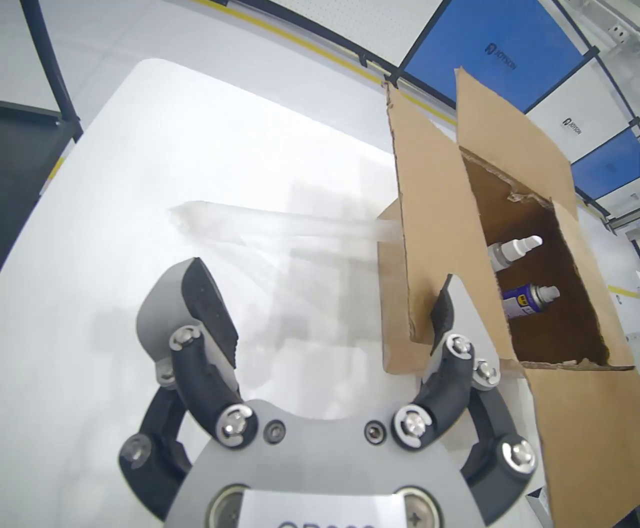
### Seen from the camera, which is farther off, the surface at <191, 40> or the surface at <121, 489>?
the surface at <191, 40>

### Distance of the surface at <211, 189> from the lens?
11.8 in

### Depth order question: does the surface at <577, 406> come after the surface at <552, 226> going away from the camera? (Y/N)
N

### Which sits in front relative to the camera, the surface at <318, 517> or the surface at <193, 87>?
the surface at <318, 517>

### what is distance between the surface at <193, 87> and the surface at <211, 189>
7.5 in

